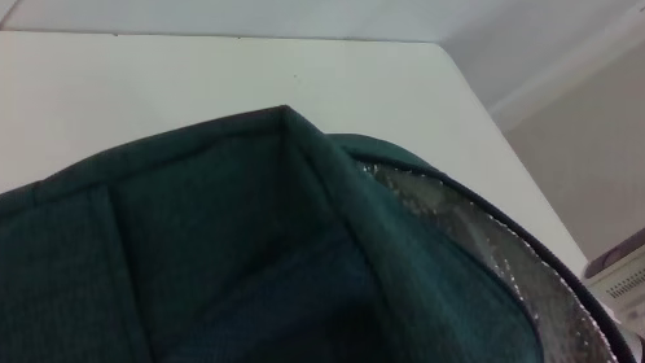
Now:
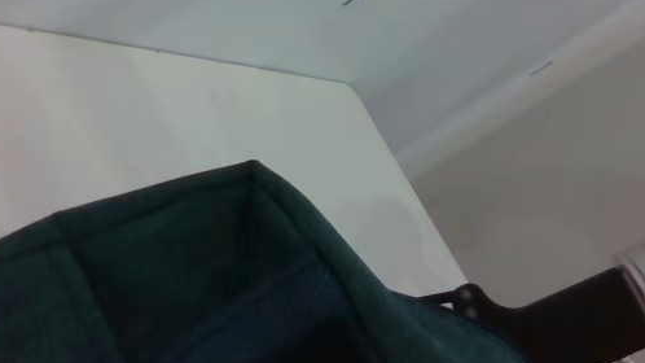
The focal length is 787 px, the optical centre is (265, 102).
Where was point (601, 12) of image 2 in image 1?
out of view
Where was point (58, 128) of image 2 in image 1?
[146, 128]
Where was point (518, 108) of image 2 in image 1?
[626, 45]
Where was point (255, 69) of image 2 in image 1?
[338, 40]
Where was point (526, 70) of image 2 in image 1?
[632, 8]
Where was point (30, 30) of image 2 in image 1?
[114, 33]
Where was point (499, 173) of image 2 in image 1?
[608, 113]
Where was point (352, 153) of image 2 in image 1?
[444, 115]
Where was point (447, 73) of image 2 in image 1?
[543, 20]
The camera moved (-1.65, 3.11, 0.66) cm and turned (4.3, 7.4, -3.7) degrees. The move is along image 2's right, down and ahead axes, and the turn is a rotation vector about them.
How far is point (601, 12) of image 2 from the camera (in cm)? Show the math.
In image 1: out of view, so can't triangulate
Depth by eye ~ 112.7 cm
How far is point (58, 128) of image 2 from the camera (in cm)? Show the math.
In image 1: (146, 128)
Lens distortion: small
Without the rotation = (146, 128) rotated by (-4.3, -7.4, 3.7) degrees = (35, 178)
Shift in y = 178 - 128 = 50 px
Pixels from centre = 178 - 102 = 76 px
Depth = (focal length * move down - pixels from centre * move ahead) / shift = (787 * 3.11 - 76 * 0.66) / 50 = (2447.57 - 50.16) / 50 = 2397.41 / 50 = 47.9 cm
